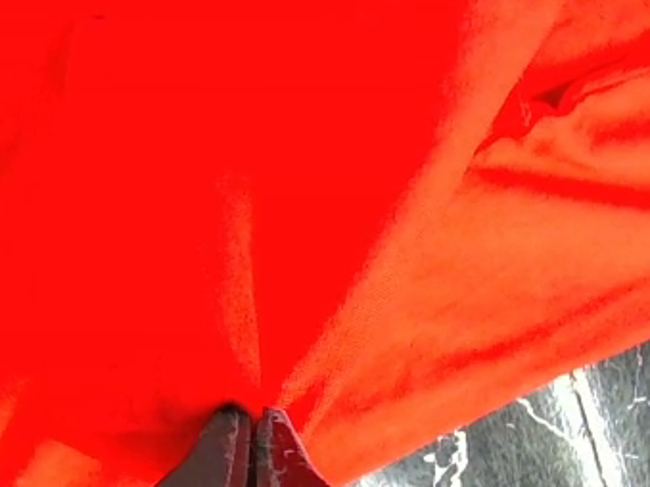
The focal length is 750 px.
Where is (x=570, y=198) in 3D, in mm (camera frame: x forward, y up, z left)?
(272, 15, -85)

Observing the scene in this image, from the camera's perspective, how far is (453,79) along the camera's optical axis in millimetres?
220

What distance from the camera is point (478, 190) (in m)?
0.256

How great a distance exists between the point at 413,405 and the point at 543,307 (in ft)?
0.199

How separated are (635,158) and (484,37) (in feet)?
0.294

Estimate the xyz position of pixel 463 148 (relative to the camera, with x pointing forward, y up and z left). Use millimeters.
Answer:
(223, 27, -39)

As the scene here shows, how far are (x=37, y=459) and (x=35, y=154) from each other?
3.41 inches

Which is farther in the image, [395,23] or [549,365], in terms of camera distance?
[549,365]

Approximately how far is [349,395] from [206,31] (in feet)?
0.422

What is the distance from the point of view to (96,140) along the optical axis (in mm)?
198

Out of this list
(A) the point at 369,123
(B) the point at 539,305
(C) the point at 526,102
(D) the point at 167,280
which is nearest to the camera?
(D) the point at 167,280

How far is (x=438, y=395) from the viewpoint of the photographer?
0.893 feet

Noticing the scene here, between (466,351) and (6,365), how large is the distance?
6.22 inches

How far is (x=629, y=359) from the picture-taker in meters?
0.316

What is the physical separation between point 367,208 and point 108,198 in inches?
2.80

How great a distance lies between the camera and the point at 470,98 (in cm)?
22.2

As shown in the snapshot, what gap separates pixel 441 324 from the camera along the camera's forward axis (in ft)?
0.876

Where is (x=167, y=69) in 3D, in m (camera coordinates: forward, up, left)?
(0.206, 0.047, 0.043)

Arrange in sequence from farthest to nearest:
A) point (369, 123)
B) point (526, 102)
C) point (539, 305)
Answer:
point (539, 305), point (526, 102), point (369, 123)

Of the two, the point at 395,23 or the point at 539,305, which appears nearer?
the point at 395,23

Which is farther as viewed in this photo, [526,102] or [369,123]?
[526,102]

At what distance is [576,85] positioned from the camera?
10.41 inches

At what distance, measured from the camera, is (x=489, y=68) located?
0.736 feet
